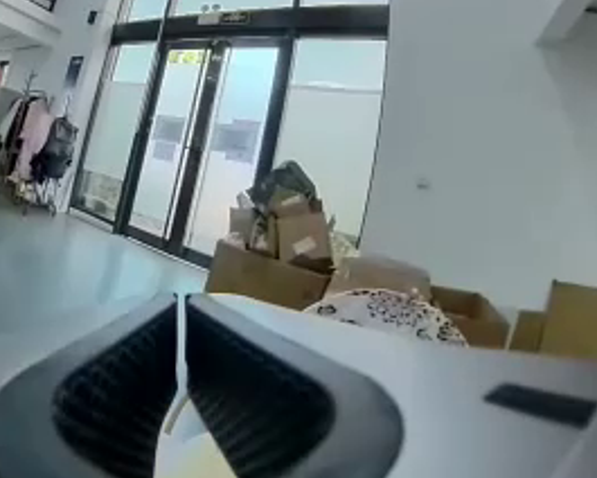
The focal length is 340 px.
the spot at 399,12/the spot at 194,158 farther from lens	The spot at 194,158
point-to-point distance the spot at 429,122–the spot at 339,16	1.30 meters
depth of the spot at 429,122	2.54 meters
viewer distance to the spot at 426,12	2.44 meters
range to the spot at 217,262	2.45 meters
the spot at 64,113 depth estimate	3.05 meters
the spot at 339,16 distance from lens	2.81 meters
